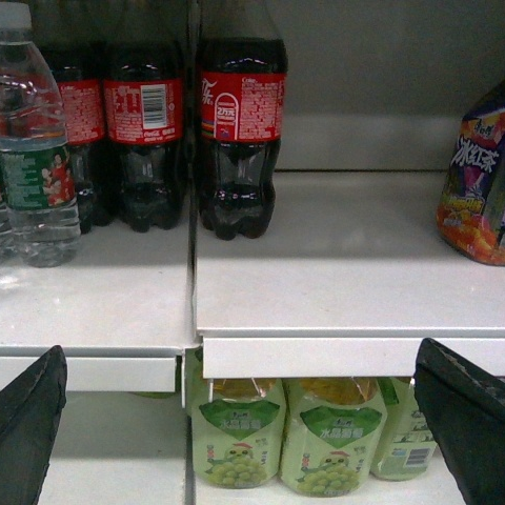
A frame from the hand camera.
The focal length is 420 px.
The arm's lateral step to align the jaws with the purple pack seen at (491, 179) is 24.1 cm to the right.
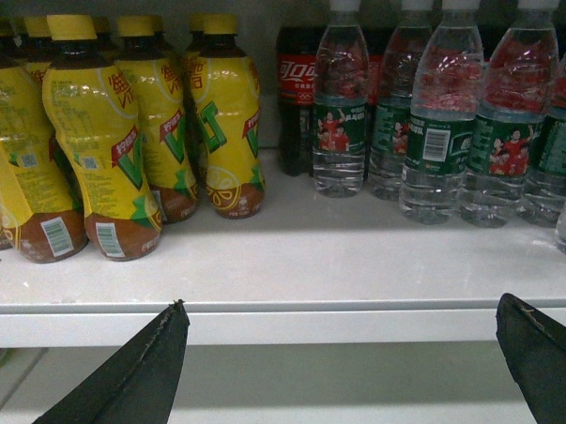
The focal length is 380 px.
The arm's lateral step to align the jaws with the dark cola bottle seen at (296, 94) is 1.7 cm to the left.
